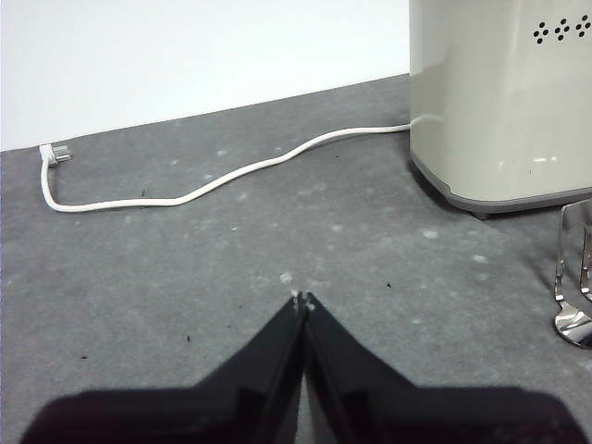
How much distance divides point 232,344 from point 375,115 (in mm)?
428

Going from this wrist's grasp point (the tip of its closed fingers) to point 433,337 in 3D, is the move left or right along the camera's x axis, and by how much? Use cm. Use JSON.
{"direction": "right", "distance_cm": 8.1}

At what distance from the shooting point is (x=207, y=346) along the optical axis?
28.5cm

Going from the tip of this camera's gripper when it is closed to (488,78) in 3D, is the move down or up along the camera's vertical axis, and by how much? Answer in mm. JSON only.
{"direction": "up", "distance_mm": 125}

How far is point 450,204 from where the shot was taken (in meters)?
0.381

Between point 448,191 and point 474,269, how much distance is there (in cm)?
7.8

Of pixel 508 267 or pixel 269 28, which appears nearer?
pixel 508 267

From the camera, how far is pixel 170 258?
0.378m

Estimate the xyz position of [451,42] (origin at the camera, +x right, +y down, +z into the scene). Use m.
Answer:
(0.104, -0.127, 0.296)

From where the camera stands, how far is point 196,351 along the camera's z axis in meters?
0.282

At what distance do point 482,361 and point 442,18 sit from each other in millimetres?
231

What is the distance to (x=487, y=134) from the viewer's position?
0.309 metres

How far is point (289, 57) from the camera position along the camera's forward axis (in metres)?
0.719

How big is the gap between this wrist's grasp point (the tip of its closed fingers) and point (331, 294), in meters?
0.178

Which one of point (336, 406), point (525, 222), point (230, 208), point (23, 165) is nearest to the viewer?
point (336, 406)

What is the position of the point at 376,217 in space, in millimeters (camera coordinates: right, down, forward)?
(67, -4, 383)

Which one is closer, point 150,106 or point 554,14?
point 554,14

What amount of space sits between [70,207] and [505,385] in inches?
18.25

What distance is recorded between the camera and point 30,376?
0.286 m

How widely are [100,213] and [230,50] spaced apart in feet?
1.204

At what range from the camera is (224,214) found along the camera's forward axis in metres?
0.430

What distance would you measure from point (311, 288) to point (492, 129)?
0.576 ft

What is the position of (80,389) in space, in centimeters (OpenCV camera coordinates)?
(-14.3, 10.7, 27.0)

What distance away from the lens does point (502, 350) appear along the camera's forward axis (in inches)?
9.74

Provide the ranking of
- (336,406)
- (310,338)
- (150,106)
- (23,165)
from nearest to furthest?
(336,406)
(310,338)
(23,165)
(150,106)

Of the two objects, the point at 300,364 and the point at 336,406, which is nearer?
the point at 336,406

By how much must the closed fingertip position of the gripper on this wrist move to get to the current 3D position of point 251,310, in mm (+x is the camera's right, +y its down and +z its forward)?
(-38, 37, 175)
